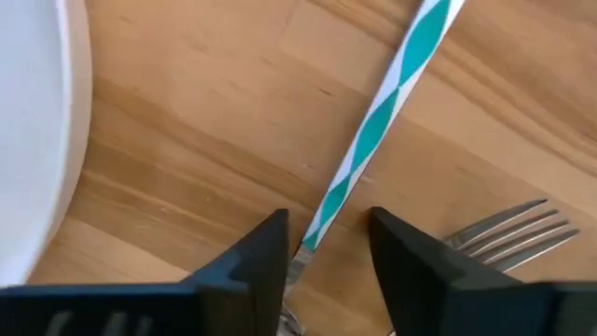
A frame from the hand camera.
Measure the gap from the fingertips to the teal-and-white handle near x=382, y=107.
4.3 centimeters
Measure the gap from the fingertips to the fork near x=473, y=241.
5.1 centimeters
